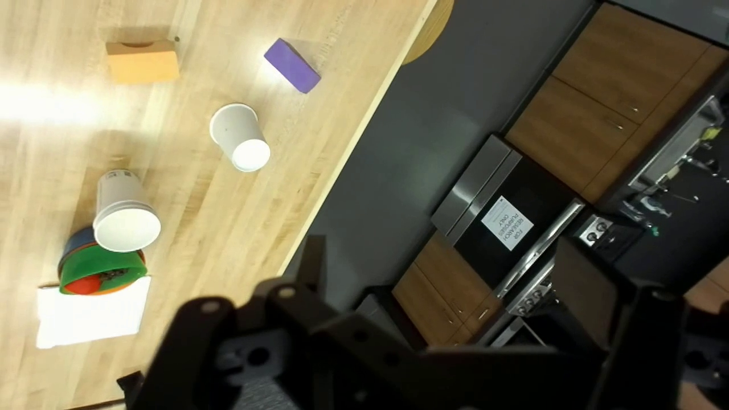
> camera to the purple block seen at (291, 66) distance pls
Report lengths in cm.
63.2
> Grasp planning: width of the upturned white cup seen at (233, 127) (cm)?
6.5
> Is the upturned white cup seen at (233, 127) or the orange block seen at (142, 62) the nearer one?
orange block
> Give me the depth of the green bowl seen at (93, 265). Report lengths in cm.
62.9
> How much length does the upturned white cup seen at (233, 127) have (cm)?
11.4
